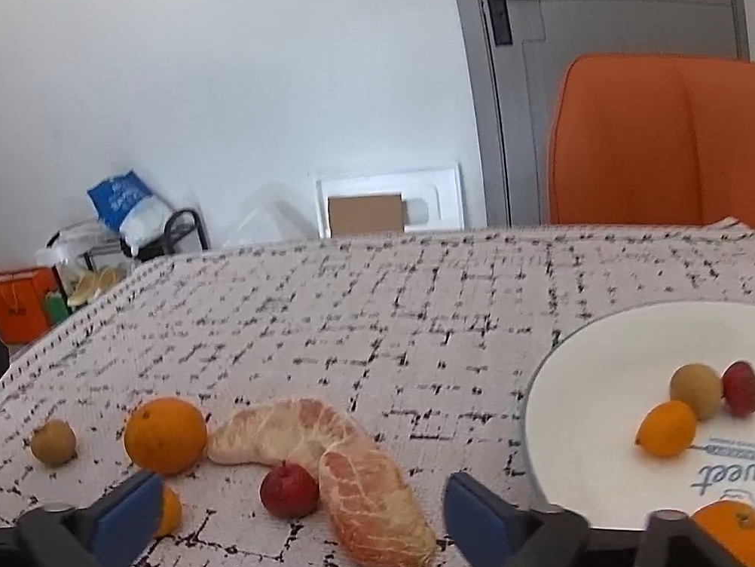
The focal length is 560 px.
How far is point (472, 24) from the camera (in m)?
1.371
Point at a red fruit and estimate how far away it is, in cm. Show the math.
Position in the image: (287, 487)
Endpoints: (268, 472), (309, 513)
Span in the image = sqrt((309 - 268)**2 + (513 - 472)**2) = 58 px
Actual span ~ 2.5 cm
Distance = focal length * actual span / span in the image = 560 * 2.5 / 58 = 24.1 cm
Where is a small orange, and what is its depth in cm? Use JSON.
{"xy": [668, 430], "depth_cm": 19.7}
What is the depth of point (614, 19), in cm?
120.7
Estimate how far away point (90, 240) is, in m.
1.982
